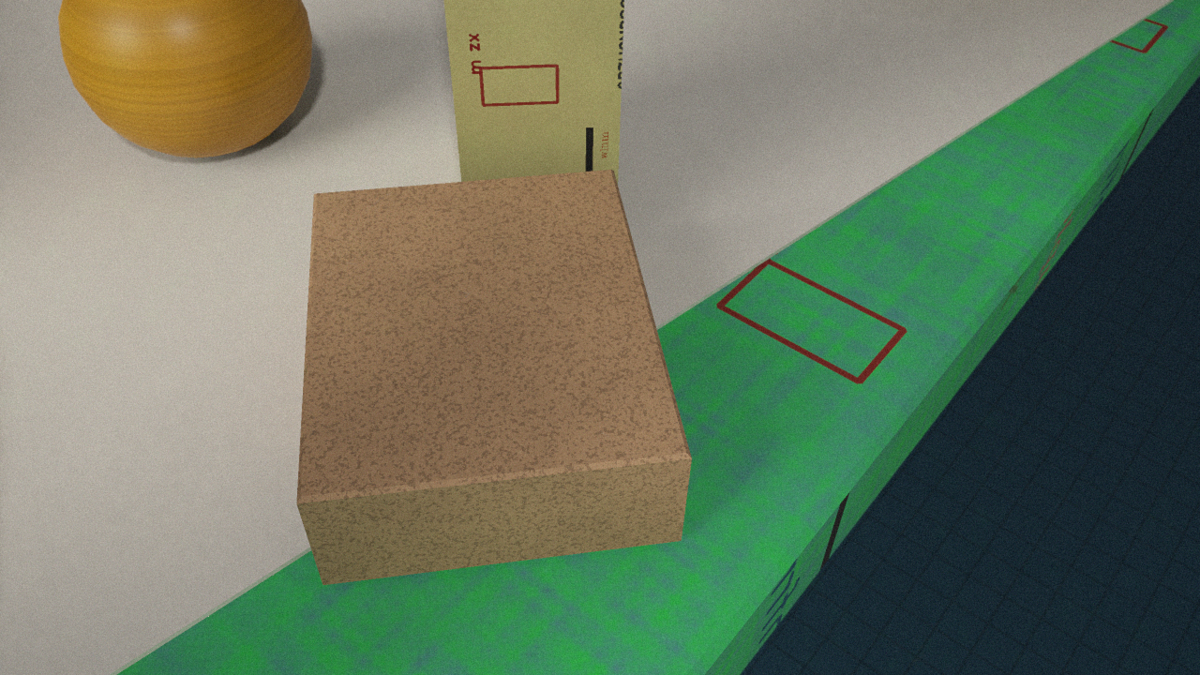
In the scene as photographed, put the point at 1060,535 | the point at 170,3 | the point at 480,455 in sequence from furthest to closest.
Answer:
1. the point at 1060,535
2. the point at 170,3
3. the point at 480,455

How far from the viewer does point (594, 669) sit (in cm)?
18.1

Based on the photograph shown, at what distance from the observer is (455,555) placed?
189 mm

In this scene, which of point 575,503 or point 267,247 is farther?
point 267,247

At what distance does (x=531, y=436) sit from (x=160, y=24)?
13.7 centimetres

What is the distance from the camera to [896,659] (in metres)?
1.155

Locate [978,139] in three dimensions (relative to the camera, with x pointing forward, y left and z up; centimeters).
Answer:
(29.3, -10.6, 5.5)

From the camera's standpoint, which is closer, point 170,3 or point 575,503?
point 575,503

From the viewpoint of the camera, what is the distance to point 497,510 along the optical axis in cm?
18.1

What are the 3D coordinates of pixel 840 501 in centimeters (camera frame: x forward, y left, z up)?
(20.9, -4.8, -3.3)

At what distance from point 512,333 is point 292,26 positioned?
0.374 feet

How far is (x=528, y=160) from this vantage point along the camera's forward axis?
0.793ft

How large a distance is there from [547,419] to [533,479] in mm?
12

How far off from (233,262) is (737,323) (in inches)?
4.73

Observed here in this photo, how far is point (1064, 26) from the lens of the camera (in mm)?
335

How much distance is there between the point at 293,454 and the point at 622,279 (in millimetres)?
75

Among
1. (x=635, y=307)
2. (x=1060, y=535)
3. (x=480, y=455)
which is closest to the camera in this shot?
(x=480, y=455)

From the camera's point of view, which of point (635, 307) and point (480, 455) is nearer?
point (480, 455)

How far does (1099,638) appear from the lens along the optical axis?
117.7cm

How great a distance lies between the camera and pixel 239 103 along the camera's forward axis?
25.3 cm

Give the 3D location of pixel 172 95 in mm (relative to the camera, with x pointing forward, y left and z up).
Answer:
(246, 100, 57)

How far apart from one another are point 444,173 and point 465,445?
11.6 centimetres

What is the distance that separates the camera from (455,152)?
283 mm
